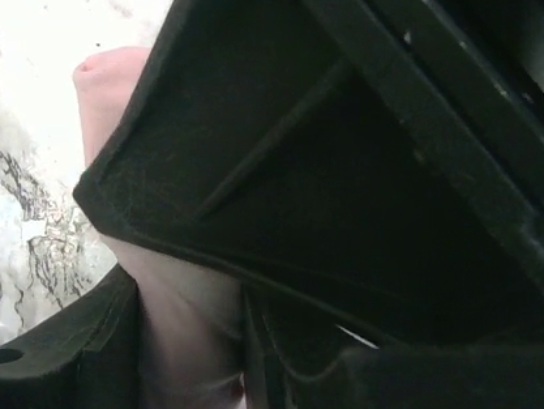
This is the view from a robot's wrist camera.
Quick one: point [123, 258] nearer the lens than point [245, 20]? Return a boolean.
false

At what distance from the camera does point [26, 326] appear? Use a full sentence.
Along the camera's viewing axis, point [26, 326] is 14.9 cm out.

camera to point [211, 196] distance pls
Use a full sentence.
Point [211, 196] appears at a camera distance of 9.0 cm.

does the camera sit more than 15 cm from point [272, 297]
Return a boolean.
false

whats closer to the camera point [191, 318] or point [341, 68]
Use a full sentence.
The nearer to the camera, of point [191, 318] and point [341, 68], is point [341, 68].

